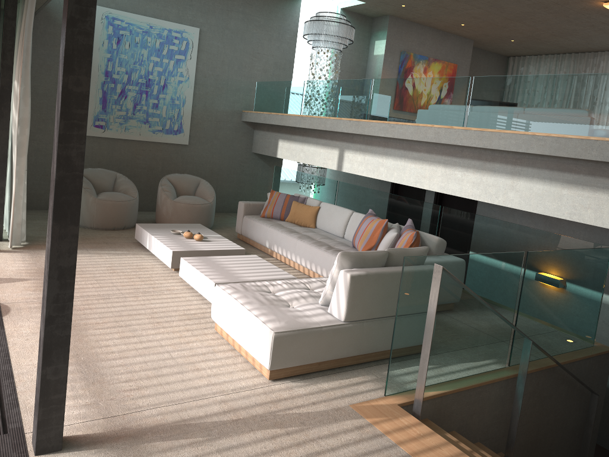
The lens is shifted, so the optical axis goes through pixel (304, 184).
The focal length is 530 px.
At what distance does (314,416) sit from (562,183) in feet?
10.7

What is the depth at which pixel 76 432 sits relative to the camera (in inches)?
110

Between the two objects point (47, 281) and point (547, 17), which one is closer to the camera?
point (47, 281)

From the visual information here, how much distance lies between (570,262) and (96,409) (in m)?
3.93

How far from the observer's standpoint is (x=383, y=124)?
6634 mm

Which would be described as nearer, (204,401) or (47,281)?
(47,281)

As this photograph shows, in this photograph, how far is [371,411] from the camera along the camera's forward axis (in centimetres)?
337

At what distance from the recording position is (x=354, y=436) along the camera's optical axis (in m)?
3.07

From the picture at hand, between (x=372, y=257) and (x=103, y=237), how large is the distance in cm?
438

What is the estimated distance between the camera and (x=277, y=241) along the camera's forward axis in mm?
6868

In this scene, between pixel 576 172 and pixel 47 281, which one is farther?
pixel 576 172

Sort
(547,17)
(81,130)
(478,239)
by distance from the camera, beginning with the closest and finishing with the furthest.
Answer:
(81,130)
(478,239)
(547,17)

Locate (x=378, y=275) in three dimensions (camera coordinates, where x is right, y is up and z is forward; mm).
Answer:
(557, -683, 3954)

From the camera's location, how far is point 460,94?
589 centimetres

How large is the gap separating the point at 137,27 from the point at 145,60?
1.78 ft

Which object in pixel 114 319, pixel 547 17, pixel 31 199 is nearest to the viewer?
pixel 114 319

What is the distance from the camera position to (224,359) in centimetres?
385

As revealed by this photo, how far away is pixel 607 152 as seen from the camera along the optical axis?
434 centimetres

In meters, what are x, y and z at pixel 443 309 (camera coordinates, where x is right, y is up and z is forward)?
(1.00, -0.90, 3.79)

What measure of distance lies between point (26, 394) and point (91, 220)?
179 inches

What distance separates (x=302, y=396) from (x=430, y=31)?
385 inches

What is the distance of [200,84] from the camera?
9.39 m

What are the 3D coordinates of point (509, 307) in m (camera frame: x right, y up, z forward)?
(1.65, -0.99, 4.23)
